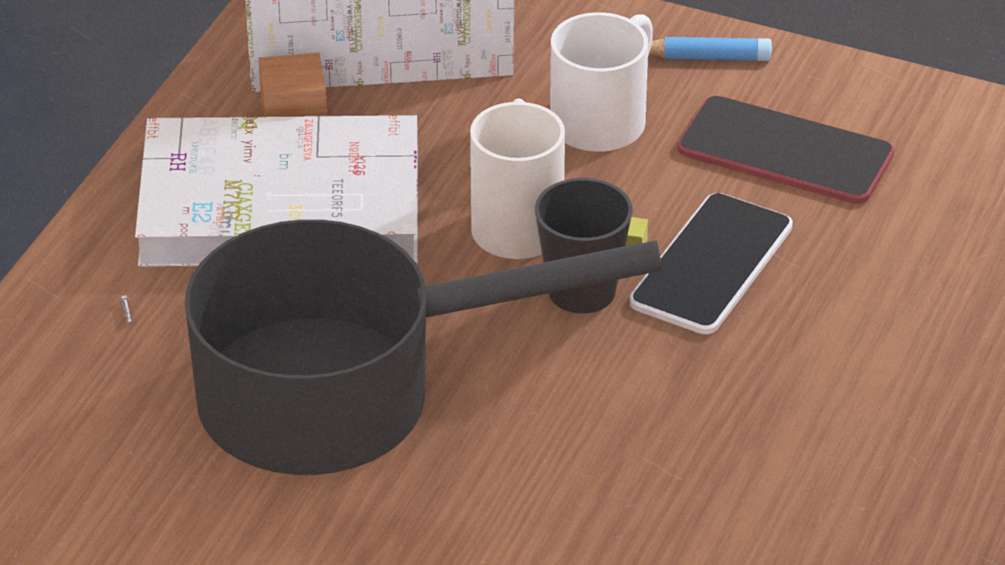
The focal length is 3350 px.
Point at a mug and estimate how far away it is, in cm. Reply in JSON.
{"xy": [513, 175], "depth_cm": 247.9}
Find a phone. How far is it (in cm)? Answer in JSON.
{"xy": [711, 263], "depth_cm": 251.6}
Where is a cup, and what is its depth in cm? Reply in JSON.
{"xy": [582, 231], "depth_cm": 250.0}
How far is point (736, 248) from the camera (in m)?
2.529
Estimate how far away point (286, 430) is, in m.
2.327
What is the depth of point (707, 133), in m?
2.633
